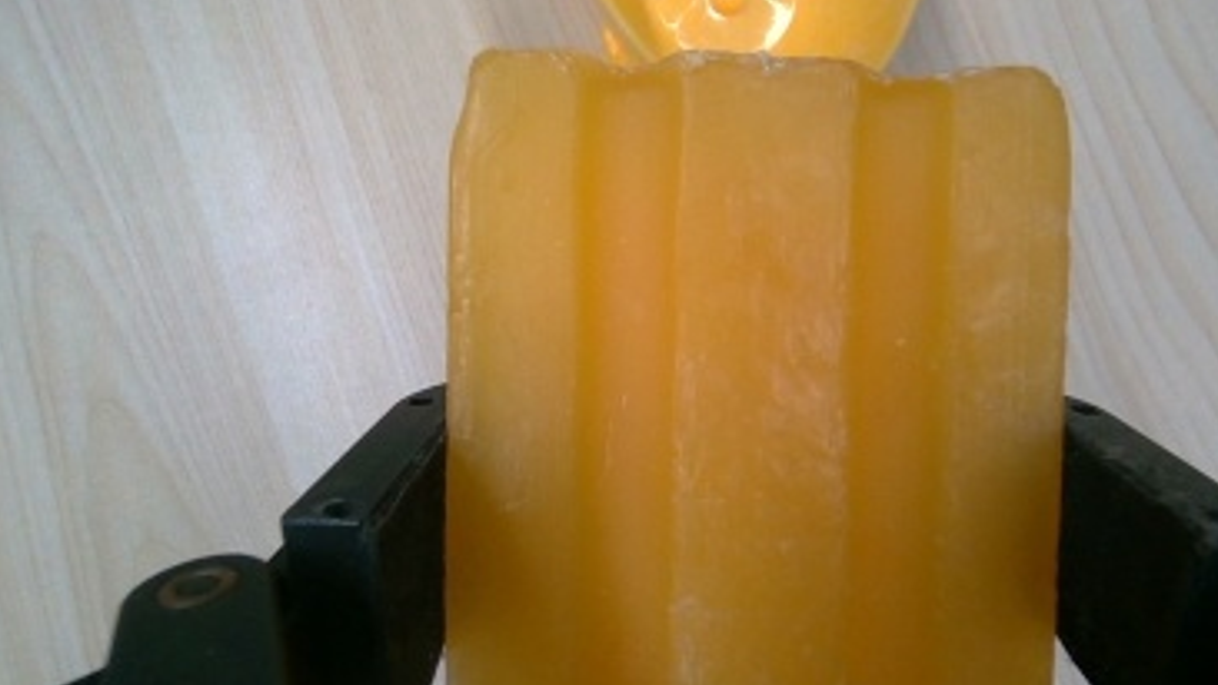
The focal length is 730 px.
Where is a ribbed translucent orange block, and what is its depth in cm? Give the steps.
Pixel: (760, 244)
Endpoints: (452, 408), (1061, 416)
Size in the image = sqrt((1061 - 452)^2 + (416 - 408)^2) = 609 px
Real size: about 6.5 cm
Depth = focal length * real size / size in the image = 730 * 6.5 / 609 = 7.8 cm
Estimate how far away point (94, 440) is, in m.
0.18
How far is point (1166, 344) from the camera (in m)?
0.19
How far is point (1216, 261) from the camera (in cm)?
19.7
